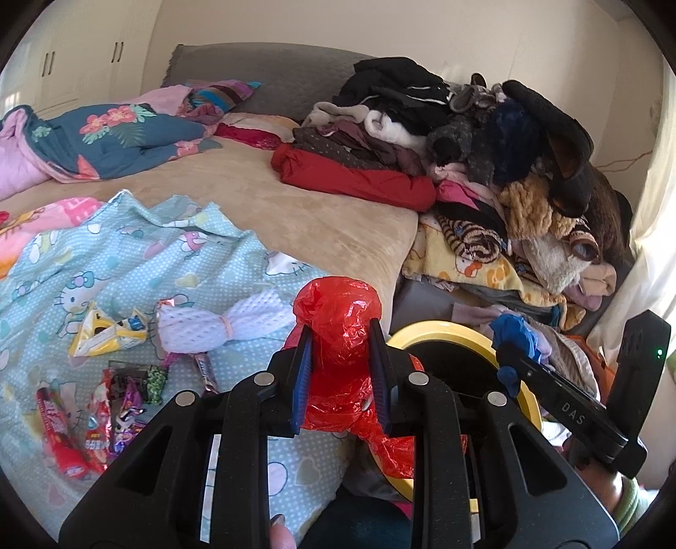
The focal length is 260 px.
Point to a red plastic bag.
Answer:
(338, 321)

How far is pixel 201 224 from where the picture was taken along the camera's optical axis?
0.40 m

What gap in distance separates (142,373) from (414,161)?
930 millimetres

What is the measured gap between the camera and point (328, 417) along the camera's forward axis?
0.12 meters

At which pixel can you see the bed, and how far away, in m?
(296, 211), 0.594 m

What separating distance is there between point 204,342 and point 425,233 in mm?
763

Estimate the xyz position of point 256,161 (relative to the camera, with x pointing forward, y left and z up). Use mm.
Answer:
(847, 291, 385)

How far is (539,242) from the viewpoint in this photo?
652mm

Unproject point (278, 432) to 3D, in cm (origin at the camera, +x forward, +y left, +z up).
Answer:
(6.6, 1.8, -5.0)

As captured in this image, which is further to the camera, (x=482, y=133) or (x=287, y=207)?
(x=482, y=133)

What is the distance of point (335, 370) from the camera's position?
0.11m

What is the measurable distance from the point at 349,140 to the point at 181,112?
0.82 meters

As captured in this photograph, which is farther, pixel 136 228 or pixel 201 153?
pixel 201 153

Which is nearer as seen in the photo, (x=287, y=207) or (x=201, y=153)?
(x=287, y=207)

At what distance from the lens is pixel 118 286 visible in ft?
0.78

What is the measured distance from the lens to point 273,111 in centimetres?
127.1

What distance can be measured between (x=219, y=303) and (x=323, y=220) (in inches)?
13.61

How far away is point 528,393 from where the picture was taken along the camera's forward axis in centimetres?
27.4

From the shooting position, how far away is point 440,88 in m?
0.76

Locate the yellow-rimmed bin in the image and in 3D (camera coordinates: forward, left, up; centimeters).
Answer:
(427,332), at (33.3, -12.2, -8.6)
